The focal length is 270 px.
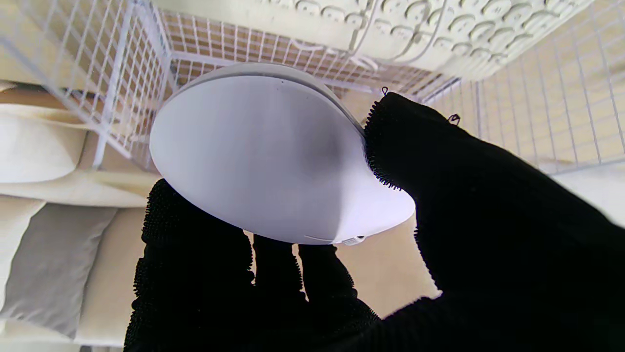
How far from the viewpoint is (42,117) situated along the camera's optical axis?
46.7 centimetres

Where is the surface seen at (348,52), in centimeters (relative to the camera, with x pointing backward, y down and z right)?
(-30.7, -14.4, 5.1)

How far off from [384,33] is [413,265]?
41.6 cm

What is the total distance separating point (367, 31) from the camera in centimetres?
27.4

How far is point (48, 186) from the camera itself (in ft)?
1.42

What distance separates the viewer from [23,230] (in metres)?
0.41

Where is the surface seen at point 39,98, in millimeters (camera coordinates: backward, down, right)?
(-461, -139, -466)

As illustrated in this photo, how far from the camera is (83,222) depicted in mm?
431

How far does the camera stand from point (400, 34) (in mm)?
276

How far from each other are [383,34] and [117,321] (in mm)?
530

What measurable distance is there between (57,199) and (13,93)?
203 mm

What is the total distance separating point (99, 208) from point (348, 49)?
0.46 m

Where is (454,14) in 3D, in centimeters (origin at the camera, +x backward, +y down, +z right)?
(-24.7, -15.2, 14.1)

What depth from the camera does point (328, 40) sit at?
0.947ft

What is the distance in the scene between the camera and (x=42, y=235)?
0.41 meters

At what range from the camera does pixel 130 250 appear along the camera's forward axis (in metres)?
0.42
